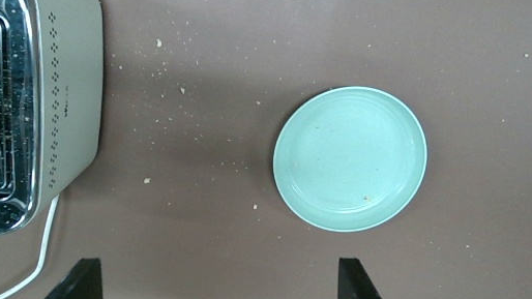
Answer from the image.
Q: To get the toaster more centred, should the arm rotate the camera a bit right?
A: No
Q: If the wrist camera were remounted upside down, on which side of the toaster would the gripper show up in its photos, right or left?
A: Left
